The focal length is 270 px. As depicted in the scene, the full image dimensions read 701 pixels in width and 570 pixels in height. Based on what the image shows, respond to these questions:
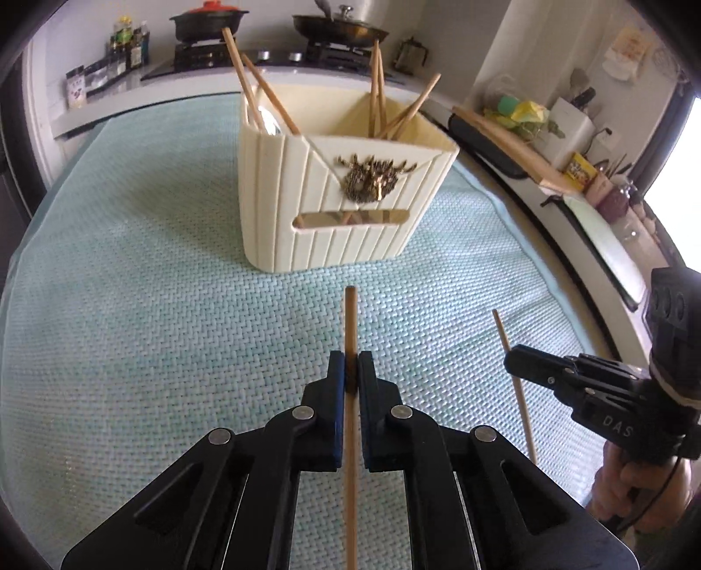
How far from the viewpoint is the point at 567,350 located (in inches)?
10.52

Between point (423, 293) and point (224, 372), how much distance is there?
18.7 centimetres

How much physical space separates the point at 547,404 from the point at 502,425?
0.263 feet

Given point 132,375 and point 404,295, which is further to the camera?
point 404,295

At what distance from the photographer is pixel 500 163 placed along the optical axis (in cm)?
46.1

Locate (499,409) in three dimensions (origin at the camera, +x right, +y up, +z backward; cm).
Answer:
(13.7, -10.8, -20.1)

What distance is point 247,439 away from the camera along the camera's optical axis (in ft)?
0.227

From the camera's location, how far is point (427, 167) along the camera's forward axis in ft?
0.575

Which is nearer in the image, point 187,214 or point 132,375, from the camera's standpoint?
point 132,375

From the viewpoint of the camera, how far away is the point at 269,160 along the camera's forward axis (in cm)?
13.6

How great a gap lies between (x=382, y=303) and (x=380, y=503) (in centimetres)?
16.2

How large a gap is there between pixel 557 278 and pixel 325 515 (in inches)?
17.95

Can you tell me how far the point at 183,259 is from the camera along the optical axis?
0.211 meters

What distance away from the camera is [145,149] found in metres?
0.290

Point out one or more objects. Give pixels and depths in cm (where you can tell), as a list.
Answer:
- pale green woven mat (153, 307): 17.8 cm
- cluttered counter (569, 166)
- frying pan (342, 26)
- wooden chopstick (350, 319): 13.5 cm
- black pot (205, 22)
- cream ribbed utensil holder (342, 188): 17.0 cm

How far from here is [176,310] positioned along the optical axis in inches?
7.19

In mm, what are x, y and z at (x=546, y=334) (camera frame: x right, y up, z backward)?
(249, -55, -269)

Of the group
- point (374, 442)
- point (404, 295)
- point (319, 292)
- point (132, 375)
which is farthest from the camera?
point (404, 295)
